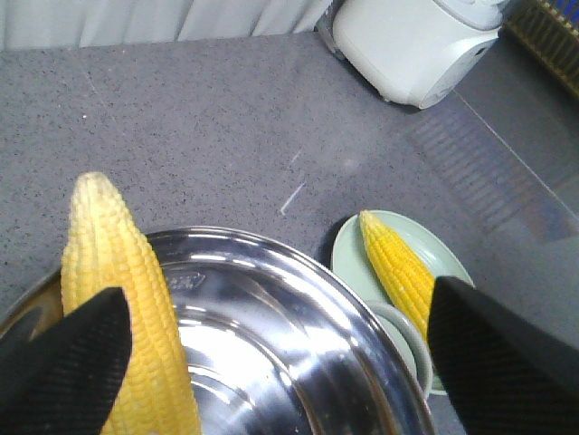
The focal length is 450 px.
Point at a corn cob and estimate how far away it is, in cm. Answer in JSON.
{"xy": [404, 276], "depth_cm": 44.6}
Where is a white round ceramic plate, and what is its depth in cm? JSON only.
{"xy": [350, 263], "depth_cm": 48.0}
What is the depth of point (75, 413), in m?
0.090
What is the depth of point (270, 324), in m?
0.298
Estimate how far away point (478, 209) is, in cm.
67.7
